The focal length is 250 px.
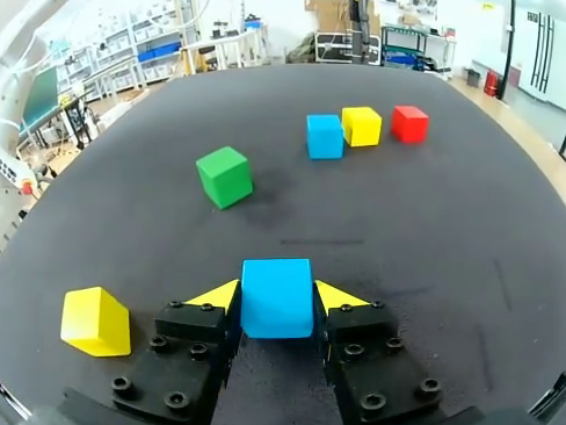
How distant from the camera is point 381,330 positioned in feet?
0.215

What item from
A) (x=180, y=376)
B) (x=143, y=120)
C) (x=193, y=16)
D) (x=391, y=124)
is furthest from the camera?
(x=193, y=16)

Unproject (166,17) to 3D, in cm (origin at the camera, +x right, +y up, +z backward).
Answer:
(-202.4, 326.3, -283.1)

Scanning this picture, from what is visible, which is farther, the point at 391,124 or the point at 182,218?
the point at 391,124

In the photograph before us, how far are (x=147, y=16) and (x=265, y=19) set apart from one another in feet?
7.077

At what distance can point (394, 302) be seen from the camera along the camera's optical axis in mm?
118

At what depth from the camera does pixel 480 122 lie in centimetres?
26.5

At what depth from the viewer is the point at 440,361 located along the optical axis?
3.50 inches

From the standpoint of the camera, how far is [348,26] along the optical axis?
274.4 centimetres

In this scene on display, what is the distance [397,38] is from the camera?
2904mm

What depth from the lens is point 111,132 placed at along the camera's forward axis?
31.9 centimetres

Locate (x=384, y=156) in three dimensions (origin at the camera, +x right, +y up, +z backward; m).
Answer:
(0.095, 0.052, -0.212)

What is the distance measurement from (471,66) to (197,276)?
210.25 inches

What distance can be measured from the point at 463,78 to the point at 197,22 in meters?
4.982

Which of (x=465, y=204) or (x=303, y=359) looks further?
(x=465, y=204)

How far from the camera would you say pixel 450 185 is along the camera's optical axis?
17.8cm

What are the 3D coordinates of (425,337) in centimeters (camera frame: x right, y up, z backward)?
(7.4, -6.7, -10.1)

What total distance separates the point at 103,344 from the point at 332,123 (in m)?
0.227

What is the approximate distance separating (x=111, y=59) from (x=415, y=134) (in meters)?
5.607

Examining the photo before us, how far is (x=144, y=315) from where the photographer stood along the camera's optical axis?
12.0cm

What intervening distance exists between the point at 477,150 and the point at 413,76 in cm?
30.9

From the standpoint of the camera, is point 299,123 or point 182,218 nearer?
point 182,218

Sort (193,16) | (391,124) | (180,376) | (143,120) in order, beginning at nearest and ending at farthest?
(180,376) → (391,124) → (143,120) → (193,16)
